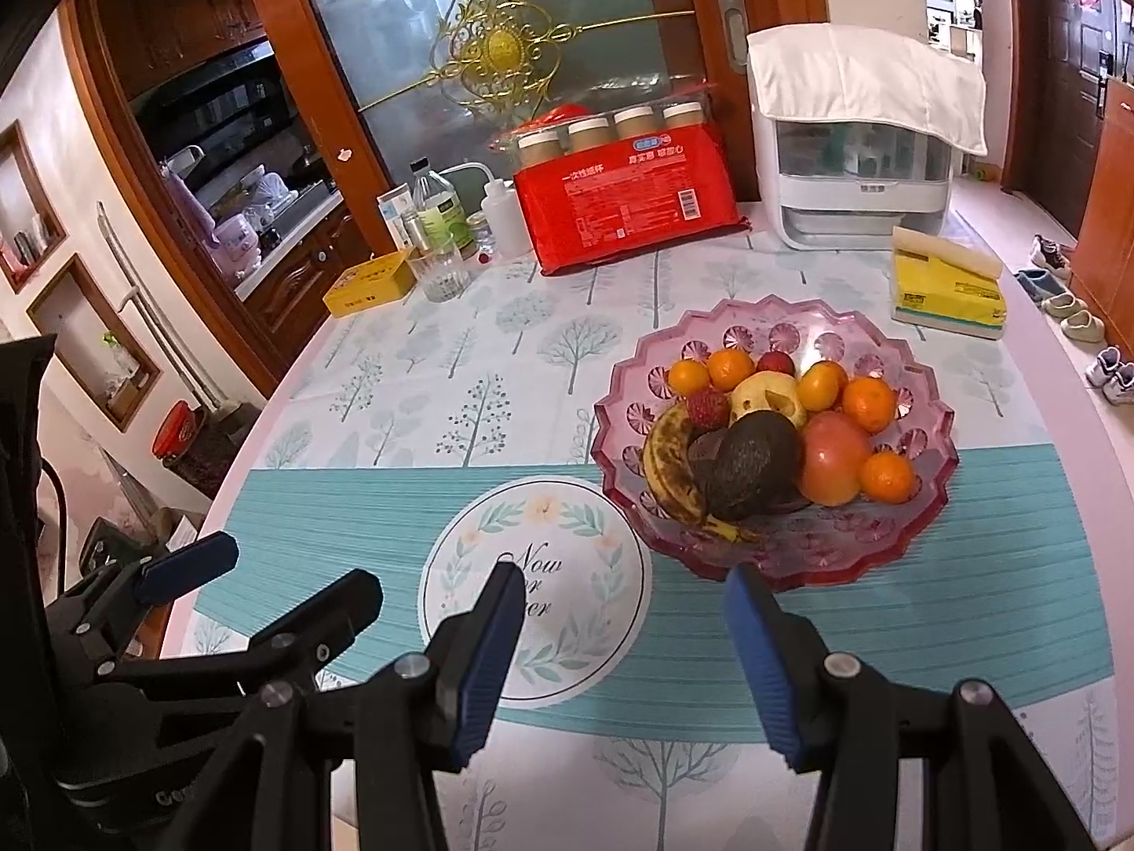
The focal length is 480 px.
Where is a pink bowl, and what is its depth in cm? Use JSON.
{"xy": [817, 546], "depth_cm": 30.5}
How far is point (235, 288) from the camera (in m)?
1.131
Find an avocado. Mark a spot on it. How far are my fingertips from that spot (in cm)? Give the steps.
Where the fingertips would meet: at (628, 578), depth ≈ 12.9 cm
Avocado: at (756, 468), depth ≈ 30.2 cm
Ahead = object depth − fingertip depth = 30.2 − 12.9 = 17.3 cm
Right of the fingertips ≈ 8.4 cm
Down from the fingertips ≈ -2.3 cm
Distance = √(ahead² + right² + down²) = √(17.3² + 8.4² + (-2.3)²) = 19.4 cm
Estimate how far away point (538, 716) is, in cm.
30.2
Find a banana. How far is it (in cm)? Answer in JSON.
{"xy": [664, 457], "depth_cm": 33.8}
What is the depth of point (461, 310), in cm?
64.8
